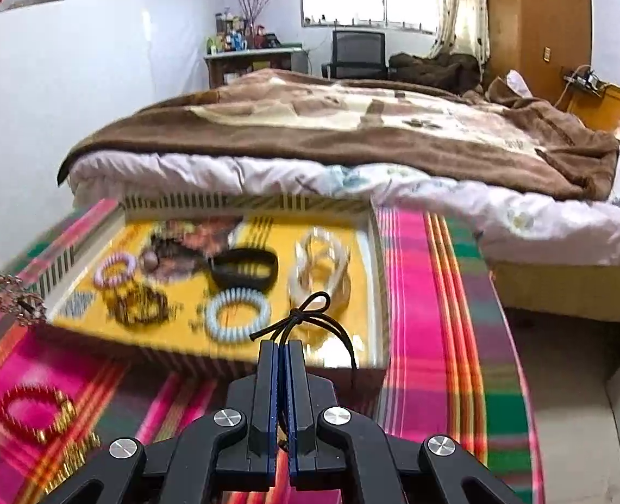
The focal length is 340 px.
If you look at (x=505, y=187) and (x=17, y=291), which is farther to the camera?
(x=505, y=187)

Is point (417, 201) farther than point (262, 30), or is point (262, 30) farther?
point (262, 30)

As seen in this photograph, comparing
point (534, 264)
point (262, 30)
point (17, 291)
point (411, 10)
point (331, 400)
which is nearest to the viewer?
point (331, 400)

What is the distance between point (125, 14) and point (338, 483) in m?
2.197

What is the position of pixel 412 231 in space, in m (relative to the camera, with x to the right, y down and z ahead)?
(0.124, -0.025, 0.391)

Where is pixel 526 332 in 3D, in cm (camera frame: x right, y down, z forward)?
(67.0, 23.3, 84.7)

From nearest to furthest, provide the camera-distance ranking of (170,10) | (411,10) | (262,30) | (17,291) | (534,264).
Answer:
(17,291)
(534,264)
(170,10)
(411,10)
(262,30)

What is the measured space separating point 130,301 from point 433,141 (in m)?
0.889

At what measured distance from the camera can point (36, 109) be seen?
1005 millimetres

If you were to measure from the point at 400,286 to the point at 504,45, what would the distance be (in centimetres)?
232.6

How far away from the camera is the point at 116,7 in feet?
4.161

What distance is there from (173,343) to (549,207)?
0.745 metres

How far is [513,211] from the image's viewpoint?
593mm

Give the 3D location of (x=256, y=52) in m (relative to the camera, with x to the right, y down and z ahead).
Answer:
(-0.378, -1.552, 2.241)

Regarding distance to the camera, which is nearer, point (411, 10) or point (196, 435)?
point (196, 435)

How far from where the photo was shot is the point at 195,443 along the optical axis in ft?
0.198

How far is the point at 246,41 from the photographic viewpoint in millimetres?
2373

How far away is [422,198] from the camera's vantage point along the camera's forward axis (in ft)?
1.984

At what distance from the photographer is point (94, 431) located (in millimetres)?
175

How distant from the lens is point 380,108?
1.192 m

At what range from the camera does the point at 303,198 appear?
0.390 m

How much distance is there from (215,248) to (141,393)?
182 mm

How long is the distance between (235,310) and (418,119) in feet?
3.529
